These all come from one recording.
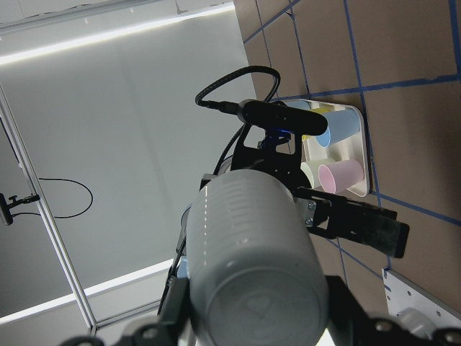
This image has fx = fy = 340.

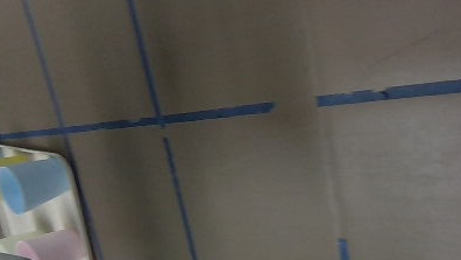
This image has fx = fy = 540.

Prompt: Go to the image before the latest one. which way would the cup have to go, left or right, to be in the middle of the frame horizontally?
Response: Left.

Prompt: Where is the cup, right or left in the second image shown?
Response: Left.

